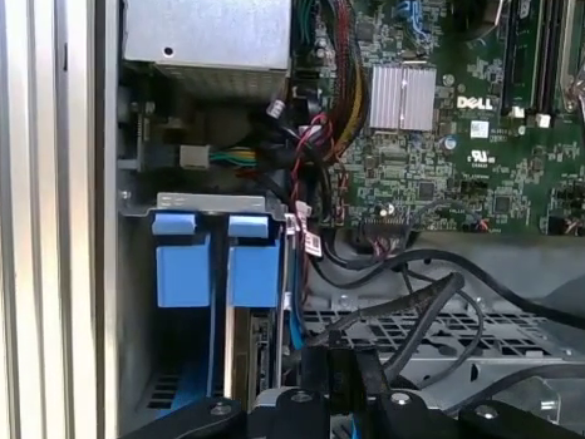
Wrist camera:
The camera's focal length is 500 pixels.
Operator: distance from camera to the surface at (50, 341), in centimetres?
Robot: 35.9
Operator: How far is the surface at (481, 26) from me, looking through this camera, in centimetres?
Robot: 28.6
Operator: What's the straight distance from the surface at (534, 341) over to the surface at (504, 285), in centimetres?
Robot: 7.3
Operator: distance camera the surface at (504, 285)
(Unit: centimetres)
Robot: 38.3
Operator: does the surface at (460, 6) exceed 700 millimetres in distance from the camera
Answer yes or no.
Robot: No
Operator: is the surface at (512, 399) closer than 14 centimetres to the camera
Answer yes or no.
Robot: No
